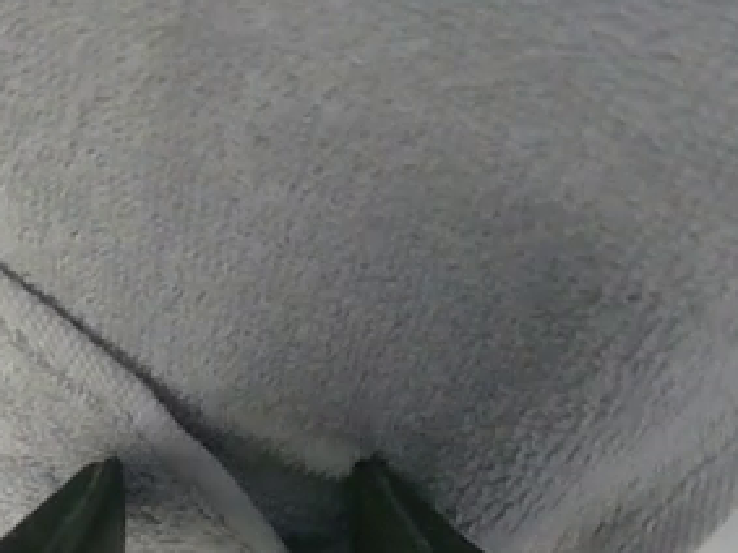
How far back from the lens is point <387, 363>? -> 13cm
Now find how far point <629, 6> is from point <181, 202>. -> 5cm
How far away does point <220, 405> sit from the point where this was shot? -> 14cm
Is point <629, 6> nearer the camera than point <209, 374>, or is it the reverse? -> point <629, 6>
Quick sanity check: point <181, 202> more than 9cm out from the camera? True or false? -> true
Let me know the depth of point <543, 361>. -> 12cm
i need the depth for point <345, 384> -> 13cm
